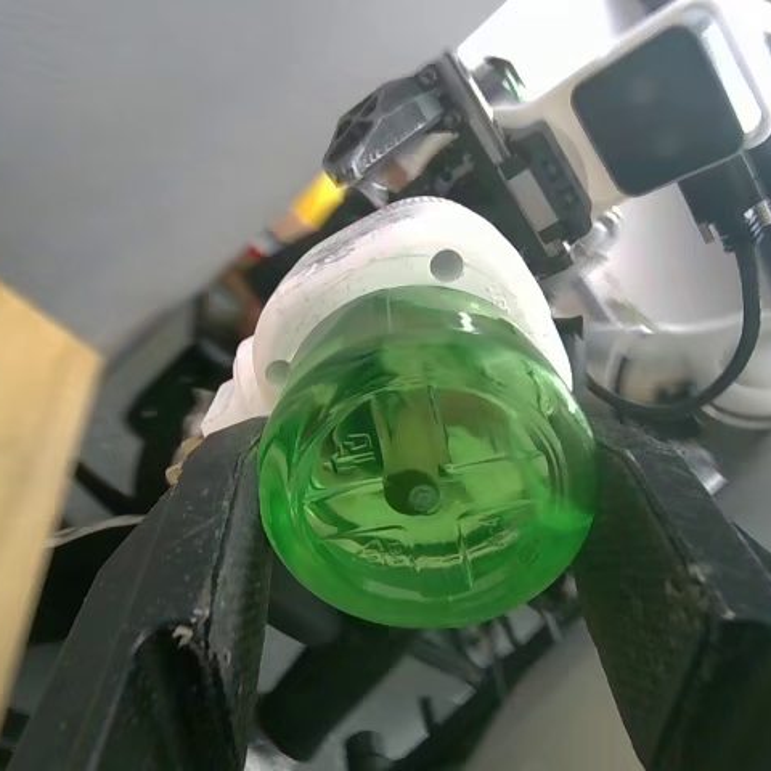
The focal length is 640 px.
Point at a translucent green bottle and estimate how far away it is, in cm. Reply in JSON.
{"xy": [429, 474], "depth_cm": 8.0}
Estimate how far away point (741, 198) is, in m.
0.182
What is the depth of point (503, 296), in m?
0.112
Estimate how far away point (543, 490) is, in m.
0.079
